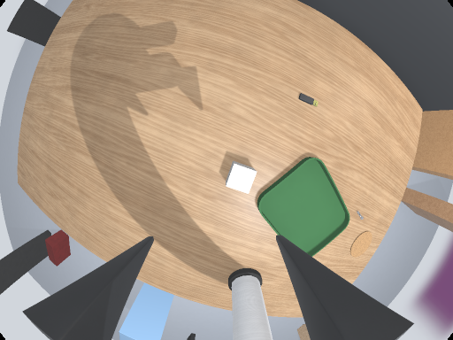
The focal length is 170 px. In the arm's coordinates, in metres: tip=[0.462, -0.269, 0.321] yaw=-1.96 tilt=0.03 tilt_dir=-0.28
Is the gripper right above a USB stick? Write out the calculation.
USB stick: pixel (308, 99)
Going straight down, the gripper lands at: (221, 174)
Error right in the image ≈ 0.189 m
Error up in the image ≈ 0.155 m
Image right, in the arm's axes = (cos(yaw), sin(yaw)) = (cos(-1.96), sin(-1.96)) = (-0.379, -0.925)
Image up, in the arm's axes = (-sin(yaw), cos(yaw)) = (0.925, -0.379)
Move = error right × image right + error up × image up = 0.189 × (-0.379, -0.925) + 0.155 × (0.925, -0.379) = (0.072, -0.234) m
Goal = tip + move = (0.462, -0.269) + (0.072, -0.234) = (0.534, -0.503) m
Distance to move = √(0.072² + (-0.234)²) = 0.245 m
Lined up (within 0.02 m)? 0.245 ≥ 0.02, so no
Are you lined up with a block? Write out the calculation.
Block: pixel (241, 177)
Going straight down, the gripper lands at: (221, 174)
Error right in the image ≈ 0.036 m
Error up in the image ≈ 0.002 m
Image right, in the arm's axes = (cos(yaw), sin(yaw)) = (cos(-1.96), sin(-1.96)) = (-0.379, -0.925)
Image up, in the arm's axes = (-sin(yaw), cos(yaw)) = (0.925, -0.379)
Move = error right × image right + error up × image up = 0.036 × (-0.379, -0.925) + 0.002 × (0.925, -0.379) = (-0.012, -0.034) m
Goal = tip + move = (0.462, -0.269) + (-0.012, -0.034) = (0.450, -0.303) m
Distance to move = √((-0.012)² + (-0.034)²) = 0.036 m
Lined up (within 0.02 m)? 0.036 ≥ 0.02, so no
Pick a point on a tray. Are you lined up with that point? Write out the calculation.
Tray: pixel (305, 206)
Going straight down, the gripper lands at: (221, 174)
Error right in the image ≈ 0.189 m
Error up in the image ≈ -0.081 m
Image right, in the arm's axes = (cos(yaw), sin(yaw)) = (cos(-1.96), sin(-1.96)) = (-0.379, -0.925)
Image up, in the arm's axes = (-sin(yaw), cos(yaw)) = (0.925, -0.379)
Move = error right × image right + error up × image up = 0.189 × (-0.379, -0.925) + (-0.081) × (0.925, -0.379) = (-0.147, -0.144) m
Goal = tip + move = (0.462, -0.269) + (-0.147, -0.144) = (0.315, -0.413) m
Distance to move = √((-0.147)² + (-0.144)²) = 0.206 m
Lined up (within 0.02 m)? 0.206 ≥ 0.02, so no
